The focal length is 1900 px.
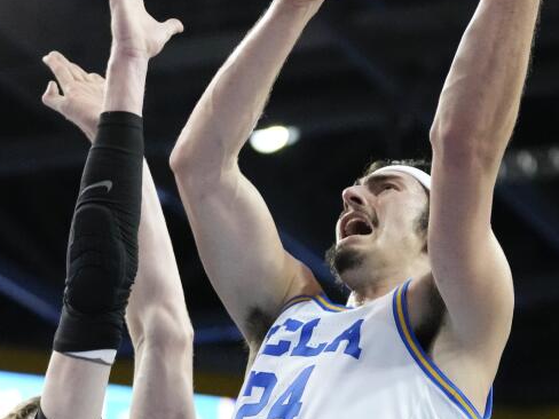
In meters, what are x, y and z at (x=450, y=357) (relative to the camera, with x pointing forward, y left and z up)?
(3.71, -0.34, -0.29)

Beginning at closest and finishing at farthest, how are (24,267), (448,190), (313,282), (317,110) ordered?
(448,190), (313,282), (317,110), (24,267)

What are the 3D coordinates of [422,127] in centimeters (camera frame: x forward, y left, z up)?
(1173, -88, 51)

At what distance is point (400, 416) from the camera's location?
12.0 ft

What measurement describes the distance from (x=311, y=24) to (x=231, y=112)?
651cm

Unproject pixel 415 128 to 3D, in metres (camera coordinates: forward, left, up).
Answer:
(12.06, -0.87, 0.51)

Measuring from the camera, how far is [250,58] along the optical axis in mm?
4131

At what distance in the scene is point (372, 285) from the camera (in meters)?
4.06

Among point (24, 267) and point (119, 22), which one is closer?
point (119, 22)

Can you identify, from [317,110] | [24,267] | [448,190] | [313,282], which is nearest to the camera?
[448,190]

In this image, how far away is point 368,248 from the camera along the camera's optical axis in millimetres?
4065

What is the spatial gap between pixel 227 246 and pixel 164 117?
770 cm

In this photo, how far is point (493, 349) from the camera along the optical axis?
3.71m

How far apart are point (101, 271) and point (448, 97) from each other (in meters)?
0.77

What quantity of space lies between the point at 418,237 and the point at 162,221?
0.91m

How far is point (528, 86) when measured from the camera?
11313 millimetres

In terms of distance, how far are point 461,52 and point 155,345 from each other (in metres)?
1.39

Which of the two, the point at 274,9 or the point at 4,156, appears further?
the point at 4,156

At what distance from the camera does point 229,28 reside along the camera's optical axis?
11153 millimetres

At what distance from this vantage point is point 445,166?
355 centimetres

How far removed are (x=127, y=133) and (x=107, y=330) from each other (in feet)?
1.34

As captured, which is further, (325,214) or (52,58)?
(325,214)

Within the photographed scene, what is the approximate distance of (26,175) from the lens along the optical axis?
47.1 ft
